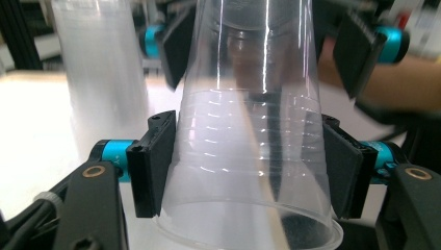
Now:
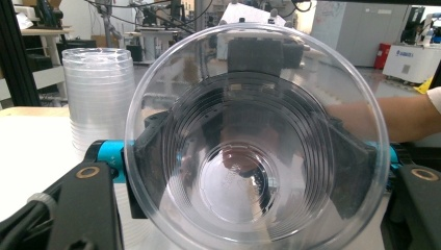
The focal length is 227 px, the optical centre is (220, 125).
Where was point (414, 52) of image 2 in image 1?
[437, 20]
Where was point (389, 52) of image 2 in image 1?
[408, 21]
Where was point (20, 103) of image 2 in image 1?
[23, 70]
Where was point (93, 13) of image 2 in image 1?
out of view
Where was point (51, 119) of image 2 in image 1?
[52, 84]
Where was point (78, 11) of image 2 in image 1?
out of view
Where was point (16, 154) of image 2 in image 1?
[17, 118]
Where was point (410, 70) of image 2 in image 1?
[429, 40]
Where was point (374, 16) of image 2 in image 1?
out of view
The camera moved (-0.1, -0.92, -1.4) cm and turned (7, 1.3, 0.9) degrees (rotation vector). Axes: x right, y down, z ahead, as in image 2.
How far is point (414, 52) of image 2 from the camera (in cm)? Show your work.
Same point in image 1: (437, 20)
Lens distortion: small
With the camera's turn undone = (437, 20) rotated by (-7, -1.3, -0.9) degrees = (416, 51)
Shift in x = 416 - 414 = 2 px, too small to triangulate
Estimated depth ≈ 322.8 cm
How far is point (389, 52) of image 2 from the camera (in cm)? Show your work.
Same point in image 1: (408, 21)
Lens distortion: small
With the camera's turn undone = (408, 21) rotated by (-7, -1.3, -0.9) degrees = (390, 52)
Shift in x = 390 - 389 = 1 px, too small to triangulate
Estimated depth ≈ 354.3 cm
